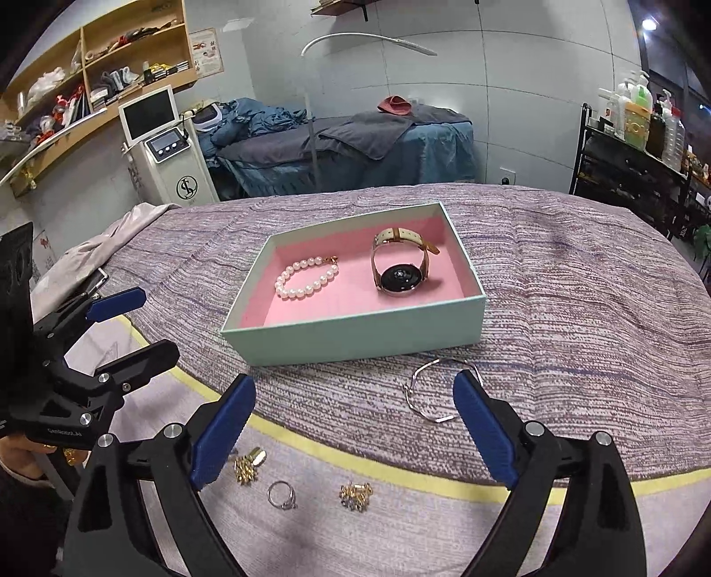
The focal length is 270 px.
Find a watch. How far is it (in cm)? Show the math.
Position in the image: (401, 279)
Endpoints: (384, 291), (413, 231)
Apparent size = √((413 − 384)² + (291 − 231)²) = 67 px
Physical size ≈ 6.1 cm
Distance from the camera = focal length × physical size / apparent size = 270 × 6.1 / 67 = 24.6 cm
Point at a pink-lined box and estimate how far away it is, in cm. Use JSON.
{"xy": [346, 319], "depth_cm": 17.7}
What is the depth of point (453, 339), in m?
0.187
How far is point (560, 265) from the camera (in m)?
0.211
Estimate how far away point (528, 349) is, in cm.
17.2
